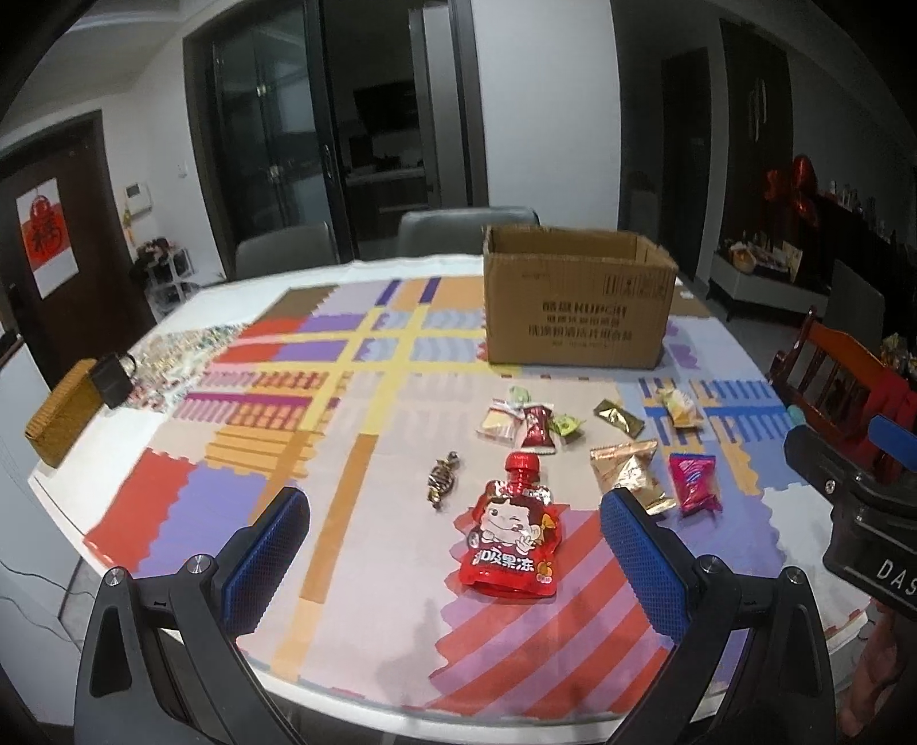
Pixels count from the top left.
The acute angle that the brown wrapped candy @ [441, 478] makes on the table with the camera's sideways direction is 70 degrees.
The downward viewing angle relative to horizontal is 37 degrees.
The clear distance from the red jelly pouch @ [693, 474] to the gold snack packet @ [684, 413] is 0.047 m.
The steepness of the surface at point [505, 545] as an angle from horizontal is 17 degrees.
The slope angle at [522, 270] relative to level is 90 degrees.
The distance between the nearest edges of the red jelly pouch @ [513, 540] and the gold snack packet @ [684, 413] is 0.174 m.
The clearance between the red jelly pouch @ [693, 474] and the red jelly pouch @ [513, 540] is 0.115 m.
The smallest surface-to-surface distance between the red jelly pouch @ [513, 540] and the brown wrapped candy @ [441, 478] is 0.035 m.
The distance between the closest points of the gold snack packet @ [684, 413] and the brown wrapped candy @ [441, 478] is 0.238 m.
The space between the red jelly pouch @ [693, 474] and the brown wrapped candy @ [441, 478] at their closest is 0.211 m.
